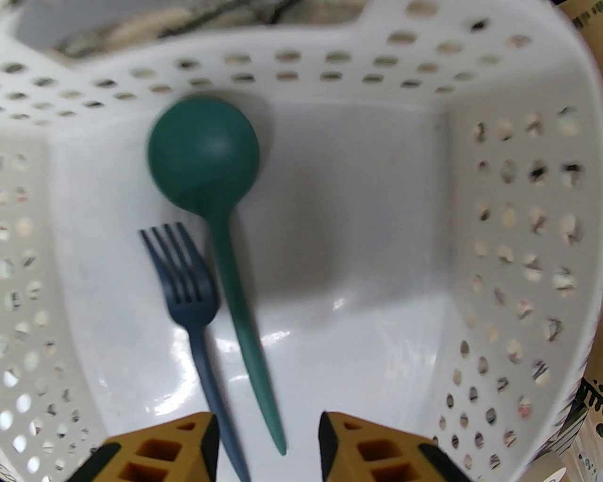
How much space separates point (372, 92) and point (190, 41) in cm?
7.0

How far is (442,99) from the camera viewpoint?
10.3cm

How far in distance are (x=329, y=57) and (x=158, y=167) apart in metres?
0.071

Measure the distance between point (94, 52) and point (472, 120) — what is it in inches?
5.15

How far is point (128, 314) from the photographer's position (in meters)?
0.137

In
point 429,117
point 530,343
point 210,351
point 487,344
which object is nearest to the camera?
point 530,343

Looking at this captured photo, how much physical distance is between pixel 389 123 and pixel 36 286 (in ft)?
0.568

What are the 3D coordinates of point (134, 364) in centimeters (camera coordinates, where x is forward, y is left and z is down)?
(14.3, 7.1, 6.2)

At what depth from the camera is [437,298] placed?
127 mm

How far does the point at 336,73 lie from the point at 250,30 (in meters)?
0.035

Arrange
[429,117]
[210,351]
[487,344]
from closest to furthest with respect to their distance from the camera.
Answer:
[487,344], [429,117], [210,351]

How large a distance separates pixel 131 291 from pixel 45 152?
82 mm

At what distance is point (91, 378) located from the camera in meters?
0.146

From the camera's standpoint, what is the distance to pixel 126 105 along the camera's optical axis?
4.14 inches

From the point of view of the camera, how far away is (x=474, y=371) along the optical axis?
0.317 ft

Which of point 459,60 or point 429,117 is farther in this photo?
point 429,117

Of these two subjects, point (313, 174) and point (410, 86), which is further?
point (313, 174)

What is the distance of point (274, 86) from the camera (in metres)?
0.102

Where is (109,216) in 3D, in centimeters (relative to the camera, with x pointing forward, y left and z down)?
(12.8, 7.3, -1.2)

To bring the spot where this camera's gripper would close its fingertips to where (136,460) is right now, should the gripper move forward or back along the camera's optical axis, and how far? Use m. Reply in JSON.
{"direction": "back", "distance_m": 0.036}

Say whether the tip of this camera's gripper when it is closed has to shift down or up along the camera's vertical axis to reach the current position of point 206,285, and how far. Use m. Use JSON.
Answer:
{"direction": "up", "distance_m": 0.032}

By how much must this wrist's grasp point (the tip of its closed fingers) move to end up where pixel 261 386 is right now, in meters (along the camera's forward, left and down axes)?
(0.045, 0.007, 0.017)

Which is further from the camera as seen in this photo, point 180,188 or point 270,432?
point 270,432

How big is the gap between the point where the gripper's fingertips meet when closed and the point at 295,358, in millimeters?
47

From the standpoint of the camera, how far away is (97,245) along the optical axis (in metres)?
0.131

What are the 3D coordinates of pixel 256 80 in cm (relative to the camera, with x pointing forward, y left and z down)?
(9.7, 0.5, -5.5)

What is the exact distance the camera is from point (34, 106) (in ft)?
0.259
